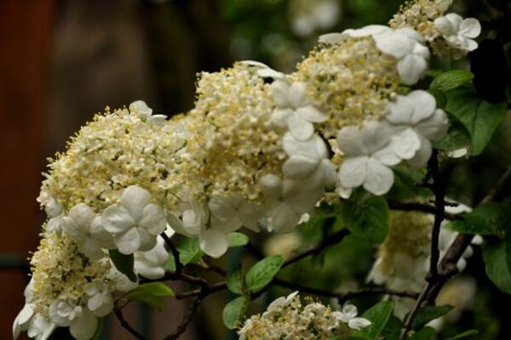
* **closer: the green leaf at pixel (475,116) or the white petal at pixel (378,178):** white petal
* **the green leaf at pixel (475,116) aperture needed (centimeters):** 2.3
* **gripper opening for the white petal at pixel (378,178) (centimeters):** 1.2
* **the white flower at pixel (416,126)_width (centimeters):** 3.2
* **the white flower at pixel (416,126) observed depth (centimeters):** 62.8
